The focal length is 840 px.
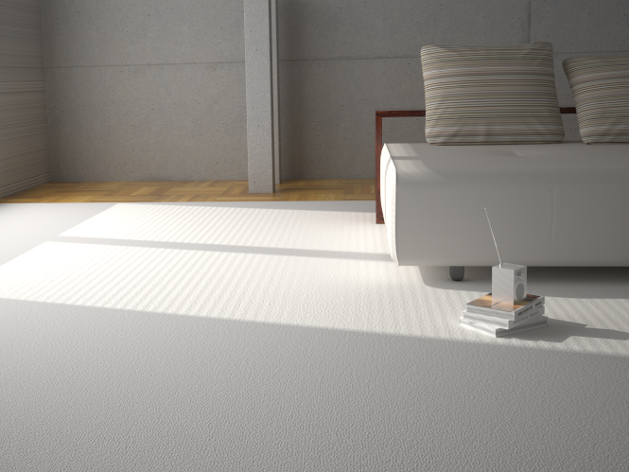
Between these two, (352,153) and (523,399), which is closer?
(523,399)

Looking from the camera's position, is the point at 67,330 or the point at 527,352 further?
the point at 67,330

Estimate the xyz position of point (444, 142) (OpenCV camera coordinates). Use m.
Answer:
(0.75, -0.55, 4.93)

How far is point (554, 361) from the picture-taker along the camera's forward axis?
2807 millimetres

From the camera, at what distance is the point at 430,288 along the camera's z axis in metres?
3.74

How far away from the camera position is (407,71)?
24.7ft

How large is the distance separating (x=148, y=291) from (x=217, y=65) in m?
4.27

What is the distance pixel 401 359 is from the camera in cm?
283

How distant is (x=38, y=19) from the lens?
7520 mm

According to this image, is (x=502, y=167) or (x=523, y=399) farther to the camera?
(x=502, y=167)

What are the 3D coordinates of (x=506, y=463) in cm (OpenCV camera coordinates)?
(46, 55, 209)

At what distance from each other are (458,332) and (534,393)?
60 cm

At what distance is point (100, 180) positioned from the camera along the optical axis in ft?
25.7

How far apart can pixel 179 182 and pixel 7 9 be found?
6.99ft

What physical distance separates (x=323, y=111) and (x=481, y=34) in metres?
1.54

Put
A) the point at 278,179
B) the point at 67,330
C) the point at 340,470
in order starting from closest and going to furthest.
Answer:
the point at 340,470 < the point at 67,330 < the point at 278,179

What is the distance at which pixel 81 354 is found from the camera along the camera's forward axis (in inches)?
114

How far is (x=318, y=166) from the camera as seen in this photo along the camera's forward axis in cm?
772

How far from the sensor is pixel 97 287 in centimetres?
382

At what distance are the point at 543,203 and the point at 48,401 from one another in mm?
2253

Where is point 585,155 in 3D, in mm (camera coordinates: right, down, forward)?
(1330, -399, 4215)

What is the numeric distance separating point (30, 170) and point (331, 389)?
5581 mm

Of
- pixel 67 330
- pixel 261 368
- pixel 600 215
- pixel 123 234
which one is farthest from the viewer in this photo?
pixel 123 234
